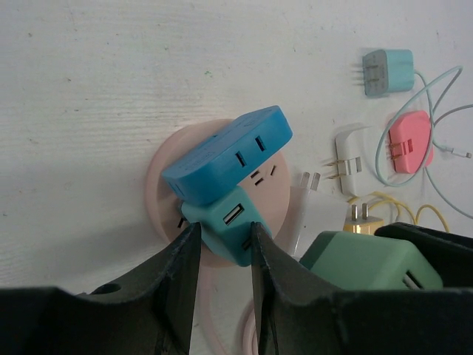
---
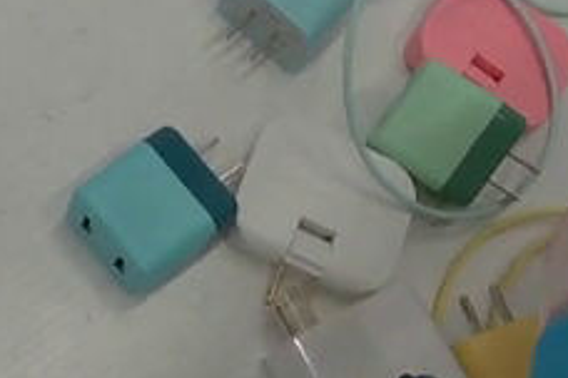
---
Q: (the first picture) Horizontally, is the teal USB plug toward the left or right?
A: right
